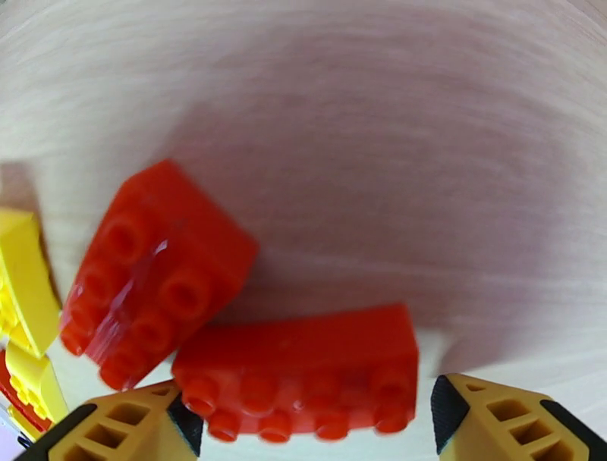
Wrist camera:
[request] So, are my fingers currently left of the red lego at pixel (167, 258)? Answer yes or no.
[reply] no
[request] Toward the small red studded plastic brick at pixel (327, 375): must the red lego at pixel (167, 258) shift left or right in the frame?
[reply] right
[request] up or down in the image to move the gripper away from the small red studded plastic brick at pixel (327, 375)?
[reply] down
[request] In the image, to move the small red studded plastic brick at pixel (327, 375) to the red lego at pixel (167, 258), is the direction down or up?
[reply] up
